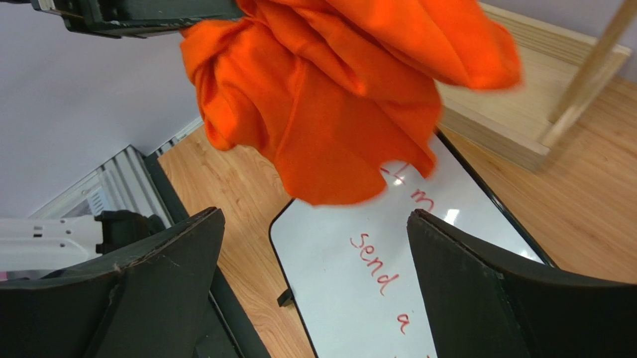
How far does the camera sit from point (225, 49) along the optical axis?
18.1cm

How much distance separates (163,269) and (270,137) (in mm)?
116

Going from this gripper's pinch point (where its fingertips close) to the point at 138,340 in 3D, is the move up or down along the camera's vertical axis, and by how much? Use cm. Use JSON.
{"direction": "down", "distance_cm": 2.5}

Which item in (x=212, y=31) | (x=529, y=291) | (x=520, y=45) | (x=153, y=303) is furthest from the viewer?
(x=520, y=45)

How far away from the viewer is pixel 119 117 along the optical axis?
2.175ft

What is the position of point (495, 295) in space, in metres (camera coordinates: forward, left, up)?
(0.075, -0.043, -0.028)

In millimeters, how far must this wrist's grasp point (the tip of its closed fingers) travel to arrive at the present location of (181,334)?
71

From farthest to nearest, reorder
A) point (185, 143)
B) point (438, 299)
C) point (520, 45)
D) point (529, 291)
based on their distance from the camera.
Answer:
point (185, 143) > point (520, 45) > point (438, 299) > point (529, 291)

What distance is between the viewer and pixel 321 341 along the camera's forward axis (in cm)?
41.1

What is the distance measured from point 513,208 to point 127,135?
2.477 ft

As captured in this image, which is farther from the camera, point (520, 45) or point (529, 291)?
point (520, 45)

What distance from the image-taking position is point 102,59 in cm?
57.3

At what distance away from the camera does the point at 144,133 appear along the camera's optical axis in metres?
0.720

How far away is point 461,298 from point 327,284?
1.103ft

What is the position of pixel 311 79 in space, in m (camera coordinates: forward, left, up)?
(0.185, 0.001, 0.057)

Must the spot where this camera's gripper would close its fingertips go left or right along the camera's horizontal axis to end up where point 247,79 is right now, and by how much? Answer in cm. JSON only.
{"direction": "left", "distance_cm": 3.7}

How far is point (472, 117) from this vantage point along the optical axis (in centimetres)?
49.7

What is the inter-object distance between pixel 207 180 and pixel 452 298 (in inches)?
23.07

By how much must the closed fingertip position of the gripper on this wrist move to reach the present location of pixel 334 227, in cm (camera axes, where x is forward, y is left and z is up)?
(26.4, -2.7, -4.7)

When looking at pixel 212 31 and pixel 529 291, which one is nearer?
pixel 529 291

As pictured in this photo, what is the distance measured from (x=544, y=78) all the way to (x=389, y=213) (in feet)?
1.378

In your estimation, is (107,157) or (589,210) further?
(107,157)

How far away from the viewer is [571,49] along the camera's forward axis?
53.0cm

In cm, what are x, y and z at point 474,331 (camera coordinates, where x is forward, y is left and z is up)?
(8.6, -4.3, -4.2)

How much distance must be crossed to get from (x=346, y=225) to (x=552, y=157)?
0.349 meters

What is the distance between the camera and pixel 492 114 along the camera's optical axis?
0.538 m

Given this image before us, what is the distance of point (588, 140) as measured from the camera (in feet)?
1.595
